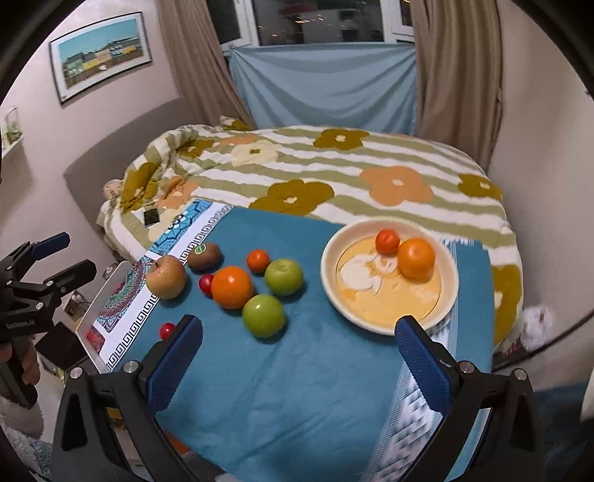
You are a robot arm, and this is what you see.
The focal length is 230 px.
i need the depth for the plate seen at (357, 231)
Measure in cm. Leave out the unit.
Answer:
35.7
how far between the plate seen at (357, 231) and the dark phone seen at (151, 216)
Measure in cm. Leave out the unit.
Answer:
92.0
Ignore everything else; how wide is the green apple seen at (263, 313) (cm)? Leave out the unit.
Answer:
5.2
